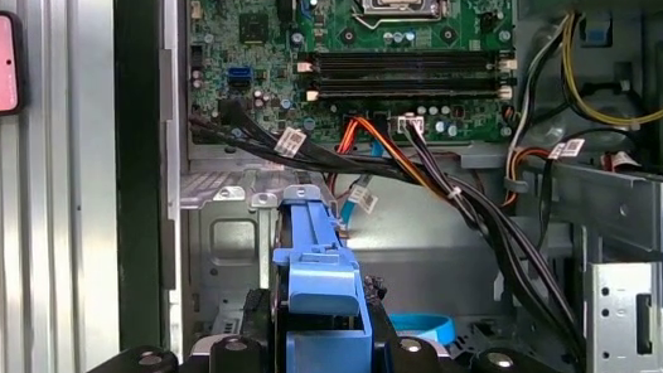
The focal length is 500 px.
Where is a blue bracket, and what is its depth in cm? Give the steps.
Location: (329, 362)
Opposite edges: (289, 308), (365, 302)
Span in the image = sqrt((365 - 289)**2 + (308 - 302)**2) = 76 px
Actual span ~ 1.9 cm
Distance from the camera = focal length * actual span / span in the image = 500 * 1.9 / 76 = 12.5 cm
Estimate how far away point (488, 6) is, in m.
0.38
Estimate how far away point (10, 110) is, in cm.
37.6
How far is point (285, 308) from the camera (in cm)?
12.9
